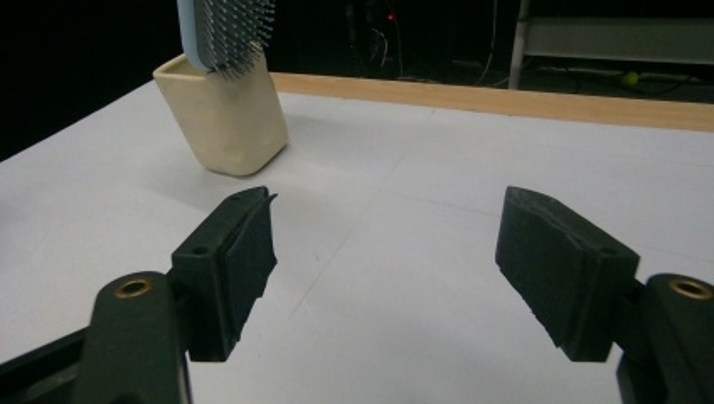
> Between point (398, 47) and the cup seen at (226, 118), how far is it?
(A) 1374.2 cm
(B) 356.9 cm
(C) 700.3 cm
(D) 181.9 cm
(D) 181.9 cm
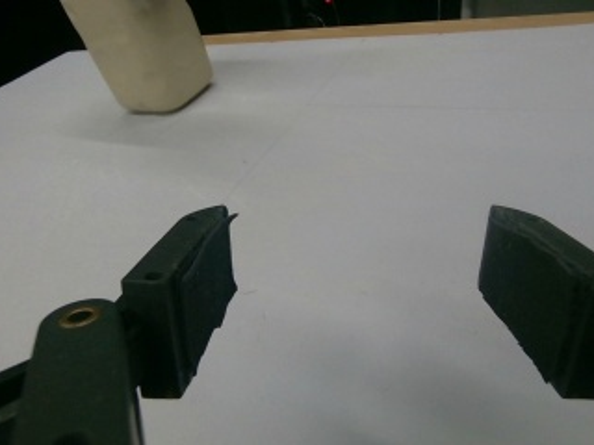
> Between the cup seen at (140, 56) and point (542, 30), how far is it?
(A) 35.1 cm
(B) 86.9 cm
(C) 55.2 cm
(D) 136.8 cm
(A) 35.1 cm
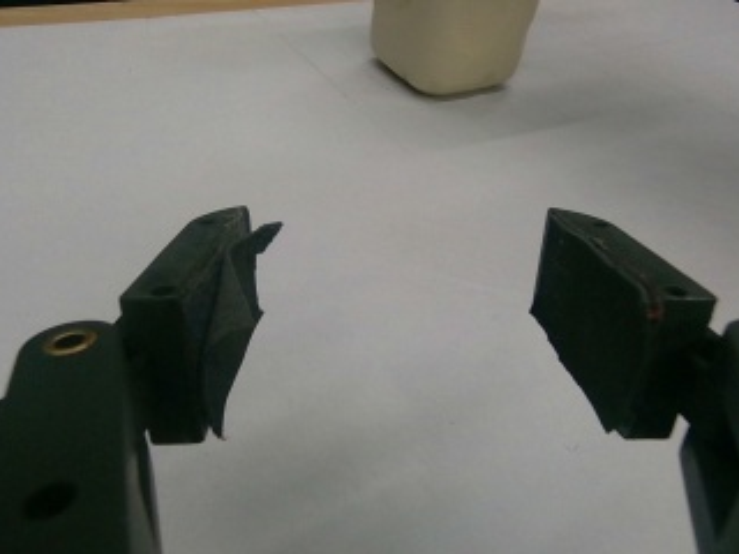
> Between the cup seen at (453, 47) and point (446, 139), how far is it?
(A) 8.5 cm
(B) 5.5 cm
(B) 5.5 cm
